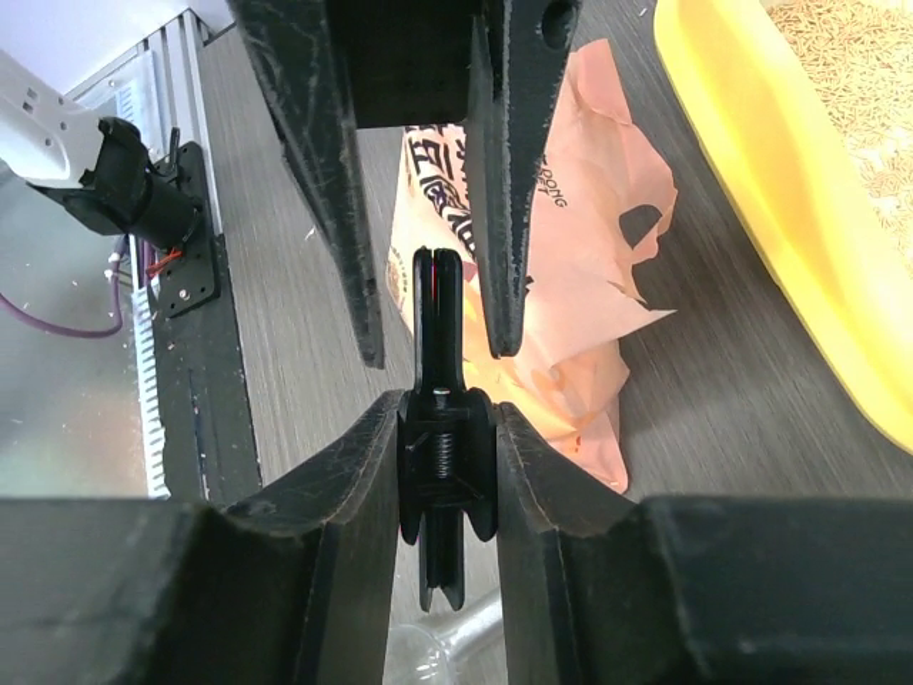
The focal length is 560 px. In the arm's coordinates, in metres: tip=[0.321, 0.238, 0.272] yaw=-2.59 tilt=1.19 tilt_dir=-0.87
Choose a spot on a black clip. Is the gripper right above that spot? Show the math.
Black clip: pixel (445, 450)
Where the gripper would land: (448, 409)
Offset right in the image ≈ 0.003 m
Offset up in the image ≈ -0.012 m
Image right, in the arm's axes = (cos(yaw), sin(yaw)) = (cos(-2.59), sin(-2.59)) = (-0.852, -0.524)
Image up, in the arm's axes = (-sin(yaw), cos(yaw)) = (0.524, -0.852)
Move = offset right × image right + offset up × image up = 0.003 × (-0.852, -0.524) + (-0.012) × (0.524, -0.852) = (-0.009, 0.009) m
Goal = tip + move = (0.321, 0.238) + (-0.009, 0.009) = (0.312, 0.247) m
Distance to move = √((-0.009)² + 0.009²) = 0.013 m
Lined up (within 0.02 m)? 0.013 < 0.02, so yes
